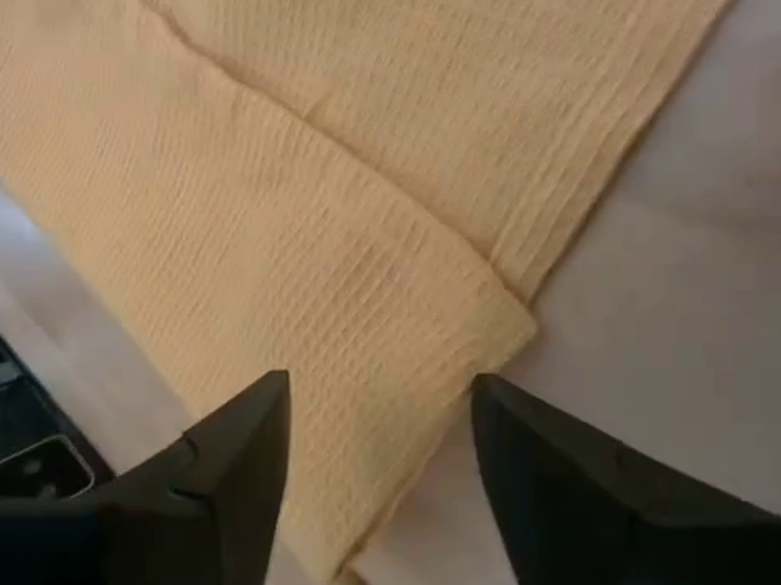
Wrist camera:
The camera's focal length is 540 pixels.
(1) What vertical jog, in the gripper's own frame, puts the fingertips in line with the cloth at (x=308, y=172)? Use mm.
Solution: Move 38mm up.
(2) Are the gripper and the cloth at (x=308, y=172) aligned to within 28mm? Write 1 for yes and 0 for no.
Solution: 0
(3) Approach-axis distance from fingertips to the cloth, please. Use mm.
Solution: I'd say 49mm.
